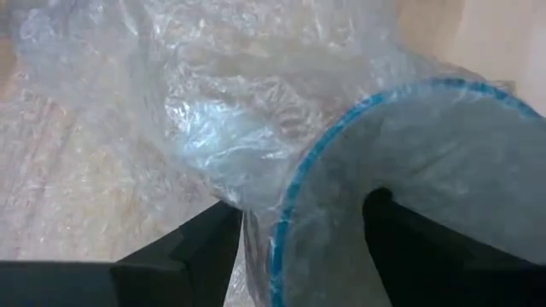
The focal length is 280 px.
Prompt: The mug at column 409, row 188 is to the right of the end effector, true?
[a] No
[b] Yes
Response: b

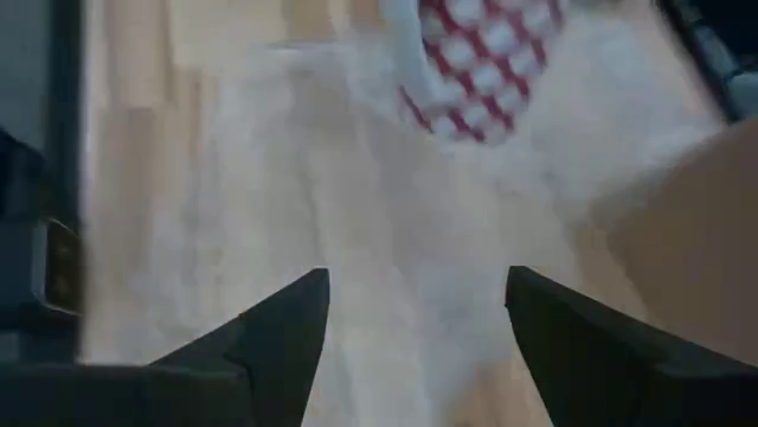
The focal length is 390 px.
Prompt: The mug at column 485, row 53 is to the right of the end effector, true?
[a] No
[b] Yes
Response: b

